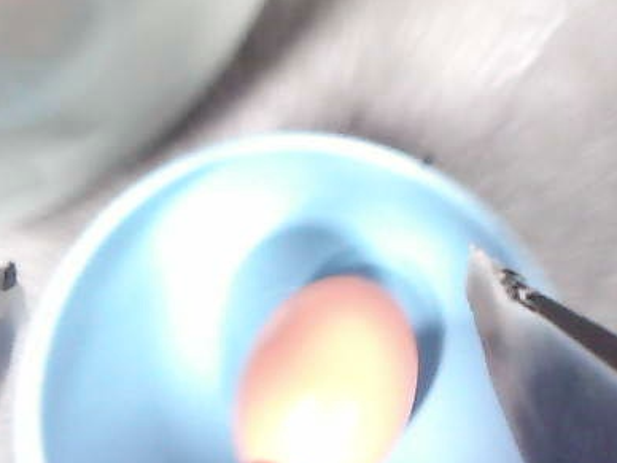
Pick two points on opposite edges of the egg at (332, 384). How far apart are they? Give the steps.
True size ≈ 3.9 cm
Edge pixels: (255, 346), (405, 420)
Size in pixels = sqrt((405 - 255)^2 + (420 - 346)^2) = 167 px
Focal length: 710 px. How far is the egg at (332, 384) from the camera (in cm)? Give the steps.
Distance = focal length * true size / size in pixels = 710 * 3.9 / 167 = 16.6 cm
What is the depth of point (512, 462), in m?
0.10
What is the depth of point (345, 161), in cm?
16.2
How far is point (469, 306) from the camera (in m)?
0.12
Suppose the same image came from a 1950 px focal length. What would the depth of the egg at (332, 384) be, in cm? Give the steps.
Distance = focal length * true size / size in pixels = 1950 * 3.9 / 167 = 45.5 cm
